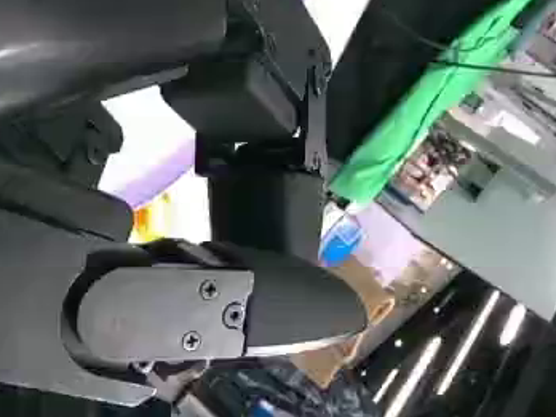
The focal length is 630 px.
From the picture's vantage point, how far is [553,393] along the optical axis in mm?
3547

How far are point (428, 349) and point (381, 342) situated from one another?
2.271ft

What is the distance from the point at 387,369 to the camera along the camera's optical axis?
5.13 m

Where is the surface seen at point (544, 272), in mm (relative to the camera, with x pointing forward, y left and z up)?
(1316, -541, -132)

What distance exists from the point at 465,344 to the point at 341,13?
4.18 metres

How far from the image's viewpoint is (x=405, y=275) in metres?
5.37

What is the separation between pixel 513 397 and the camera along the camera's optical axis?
3.58m

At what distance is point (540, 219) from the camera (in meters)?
1.40

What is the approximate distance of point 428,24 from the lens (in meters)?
0.85

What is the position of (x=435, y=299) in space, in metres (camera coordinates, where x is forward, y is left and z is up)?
(5.324, -1.301, -0.763)

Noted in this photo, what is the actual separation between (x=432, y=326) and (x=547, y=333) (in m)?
1.29

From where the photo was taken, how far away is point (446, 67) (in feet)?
2.87

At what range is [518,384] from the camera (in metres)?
3.65

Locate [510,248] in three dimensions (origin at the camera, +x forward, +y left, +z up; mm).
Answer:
(1348, -484, -84)

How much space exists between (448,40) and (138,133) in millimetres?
601

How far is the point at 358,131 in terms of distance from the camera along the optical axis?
99.5 centimetres

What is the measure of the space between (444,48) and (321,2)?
1.254 ft
